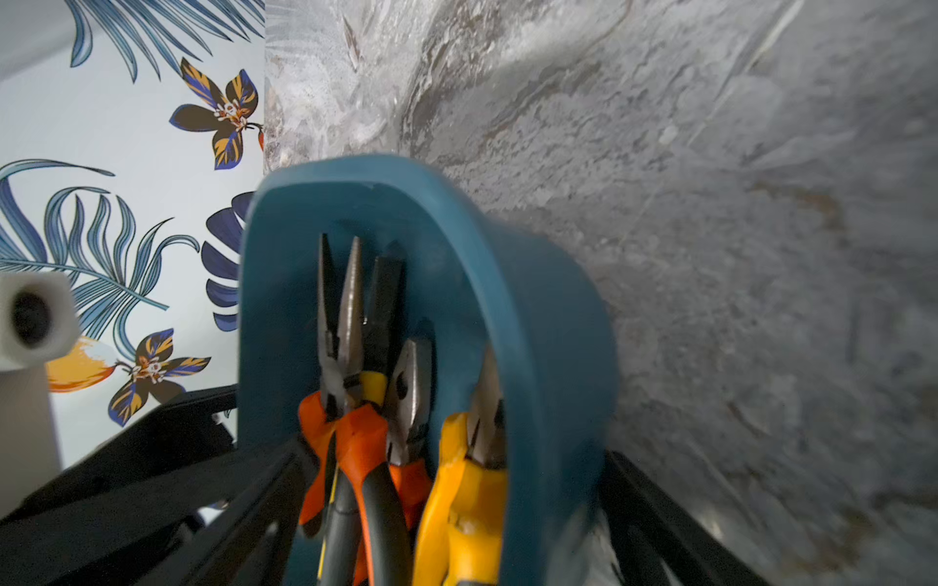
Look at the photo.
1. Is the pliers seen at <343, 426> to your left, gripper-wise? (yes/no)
yes
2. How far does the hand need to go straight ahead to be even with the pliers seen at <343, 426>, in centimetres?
It's 3.4 cm.
